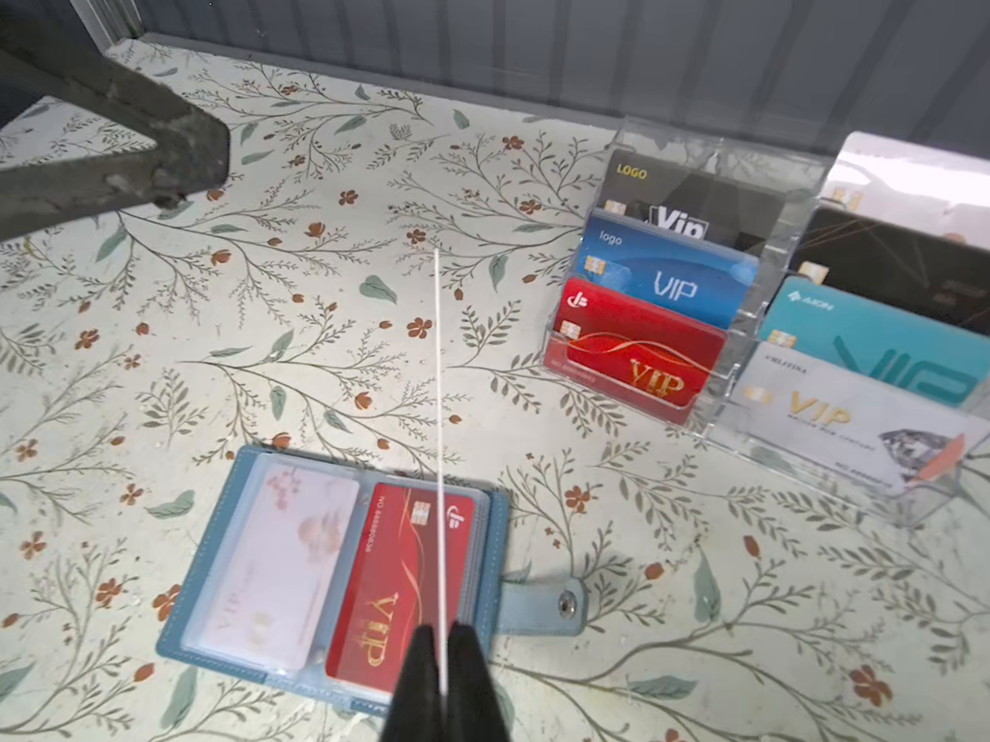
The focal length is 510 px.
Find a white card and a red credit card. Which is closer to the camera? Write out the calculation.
White card: at (988, 204), depth: about 22.1 cm
Red credit card: at (631, 340), depth: about 27.9 cm
Comparison: 22.1 < 27.9
Answer: white card
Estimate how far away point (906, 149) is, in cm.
23.0
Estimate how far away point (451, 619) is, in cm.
23.1
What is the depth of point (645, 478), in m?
0.273
